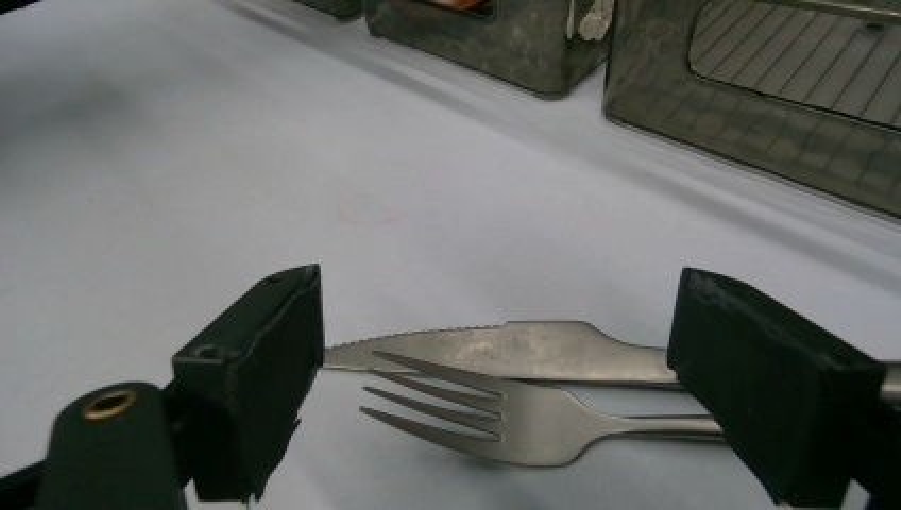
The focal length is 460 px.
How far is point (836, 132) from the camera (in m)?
0.150
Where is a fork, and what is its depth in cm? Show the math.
Location: (538, 426)
Edge pixels: (532, 463), (547, 388)
Span in the image = √((547 - 532)² + (463 - 388)²) = 76 px
Real span ≈ 2.1 cm
Depth = focal length × real span / span in the image = 460 × 2.1 / 76 = 12.7 cm
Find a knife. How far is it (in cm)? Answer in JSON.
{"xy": [562, 351], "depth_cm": 14.1}
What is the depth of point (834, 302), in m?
0.139
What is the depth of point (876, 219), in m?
0.156
